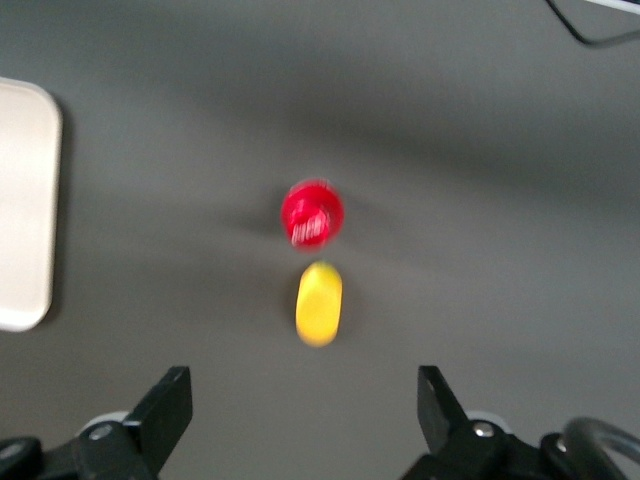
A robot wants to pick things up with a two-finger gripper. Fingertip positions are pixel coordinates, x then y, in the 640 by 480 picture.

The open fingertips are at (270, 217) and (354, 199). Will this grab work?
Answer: Yes

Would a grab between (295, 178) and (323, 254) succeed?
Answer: Yes

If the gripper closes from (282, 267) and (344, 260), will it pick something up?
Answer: No

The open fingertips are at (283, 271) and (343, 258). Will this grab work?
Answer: No

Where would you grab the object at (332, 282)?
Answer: [[288, 295], [349, 304]]

